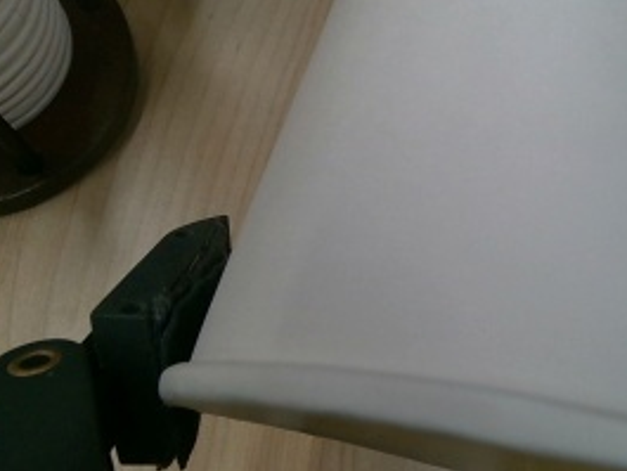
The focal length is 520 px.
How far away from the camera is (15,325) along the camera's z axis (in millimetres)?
170

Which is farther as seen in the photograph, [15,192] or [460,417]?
[15,192]

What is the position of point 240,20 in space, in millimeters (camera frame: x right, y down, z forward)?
(-29, -86, 210)

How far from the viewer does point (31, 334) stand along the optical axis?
0.17m

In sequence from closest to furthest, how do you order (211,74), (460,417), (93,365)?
(460,417)
(93,365)
(211,74)

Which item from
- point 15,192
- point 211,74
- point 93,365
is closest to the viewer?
point 93,365

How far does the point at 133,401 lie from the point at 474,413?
0.159 feet

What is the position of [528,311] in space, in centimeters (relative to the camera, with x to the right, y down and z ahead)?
(2.2, 0.8, 5.0)

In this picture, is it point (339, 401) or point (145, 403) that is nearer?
point (339, 401)

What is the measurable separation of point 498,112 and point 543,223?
1.5 cm

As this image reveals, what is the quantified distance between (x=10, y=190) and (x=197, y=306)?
0.12 meters

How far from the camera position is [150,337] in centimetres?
6.9

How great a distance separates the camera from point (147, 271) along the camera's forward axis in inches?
3.11

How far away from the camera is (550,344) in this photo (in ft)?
0.16

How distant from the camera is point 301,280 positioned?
6.0 cm

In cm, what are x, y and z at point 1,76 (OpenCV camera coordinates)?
(-8.9, -4.6, 15.5)

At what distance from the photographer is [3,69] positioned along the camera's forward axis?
0.15 meters

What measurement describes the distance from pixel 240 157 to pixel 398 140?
0.456 ft

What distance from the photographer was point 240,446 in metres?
0.17

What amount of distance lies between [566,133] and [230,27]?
0.581 ft

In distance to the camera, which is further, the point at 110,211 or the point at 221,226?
the point at 110,211

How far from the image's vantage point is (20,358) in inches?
2.83

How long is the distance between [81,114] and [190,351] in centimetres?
13.3
